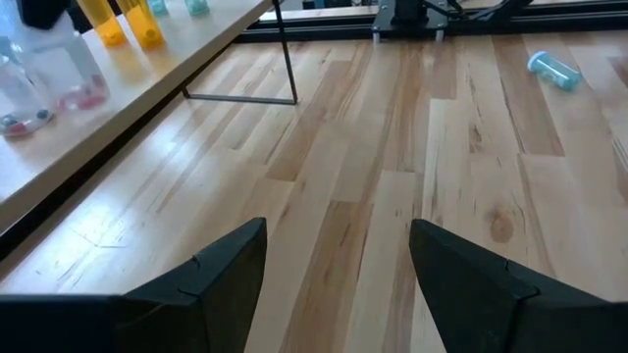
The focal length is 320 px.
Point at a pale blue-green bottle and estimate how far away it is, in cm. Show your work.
Pixel: (546, 65)
Endpoints: (530, 57), (577, 83)
Size in pixels = √((577 − 530)² + (83 − 57)²) = 54 px
Real size ≈ 6.7 cm
Distance from the camera = focal length × real size ÷ size in pixels = 320 × 6.7 ÷ 54 = 39.7 cm
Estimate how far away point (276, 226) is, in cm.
30.8
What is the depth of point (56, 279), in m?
0.300
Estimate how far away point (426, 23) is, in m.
0.544
